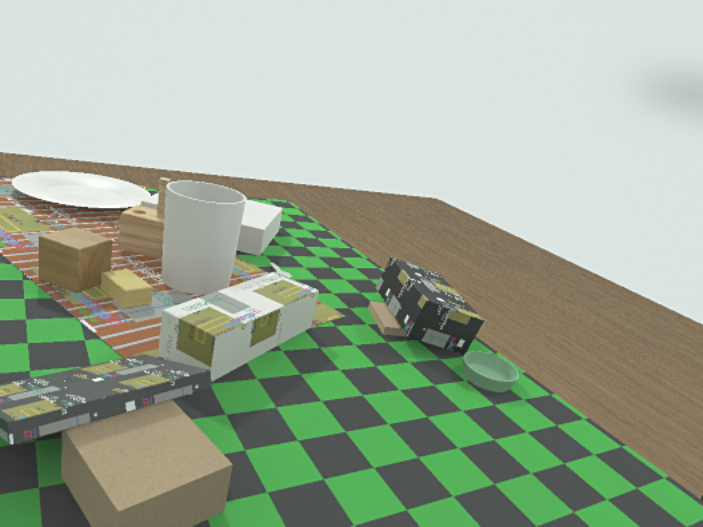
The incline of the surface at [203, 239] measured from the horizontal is 88°.
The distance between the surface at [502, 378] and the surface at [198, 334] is 13in.
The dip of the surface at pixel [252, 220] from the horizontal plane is 2°.
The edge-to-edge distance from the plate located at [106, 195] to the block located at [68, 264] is 7in.
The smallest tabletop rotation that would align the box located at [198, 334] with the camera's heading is 24°.
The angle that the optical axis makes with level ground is 18°.
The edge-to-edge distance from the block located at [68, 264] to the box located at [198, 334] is 5in.
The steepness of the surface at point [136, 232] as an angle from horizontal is 90°.
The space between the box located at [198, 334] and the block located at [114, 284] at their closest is 3in.
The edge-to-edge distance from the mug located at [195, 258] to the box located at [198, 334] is 2in.
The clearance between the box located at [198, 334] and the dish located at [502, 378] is 7in.
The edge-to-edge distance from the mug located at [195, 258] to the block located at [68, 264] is 2in.
